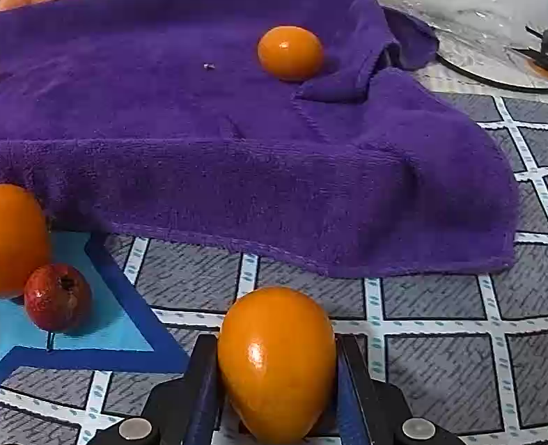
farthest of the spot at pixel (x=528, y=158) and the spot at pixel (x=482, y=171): spot at pixel (x=528, y=158)
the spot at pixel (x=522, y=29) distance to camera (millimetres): 303
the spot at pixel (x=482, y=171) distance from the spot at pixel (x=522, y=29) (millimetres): 267
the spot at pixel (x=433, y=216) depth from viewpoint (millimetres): 139
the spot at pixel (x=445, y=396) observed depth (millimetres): 113
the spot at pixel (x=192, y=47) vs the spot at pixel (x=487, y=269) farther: spot at pixel (x=192, y=47)
